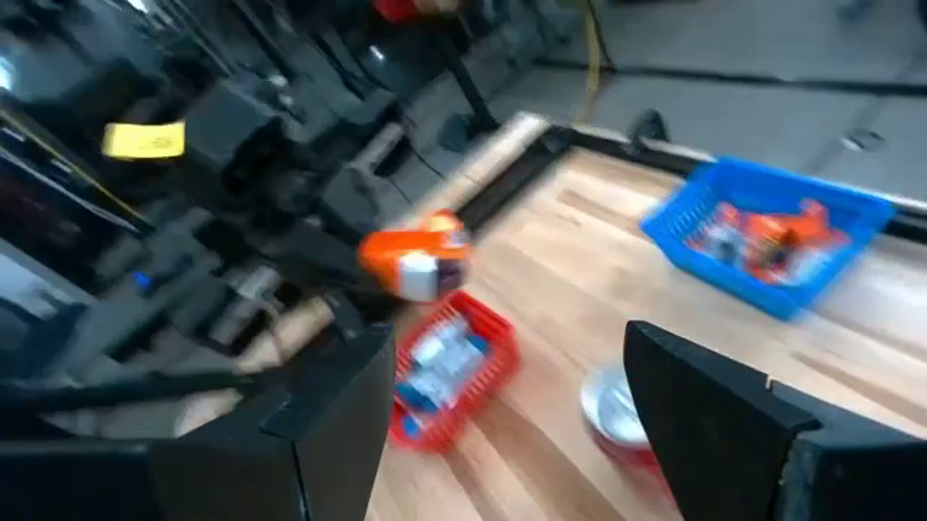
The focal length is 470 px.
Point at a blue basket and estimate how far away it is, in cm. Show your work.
Position in the image: (761, 188)
Edges: (686, 185), (845, 265)
Span in pixels = sqrt((845 - 686)^2 + (265 - 185)^2) = 178 px
True span ≈ 15.2 cm
Distance from the camera = focal length * true span / span in pixels = 470 * 15.2 / 178 = 40.1 cm
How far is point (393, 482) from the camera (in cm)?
46.3
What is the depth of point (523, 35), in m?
3.455
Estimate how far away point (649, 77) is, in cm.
242.4
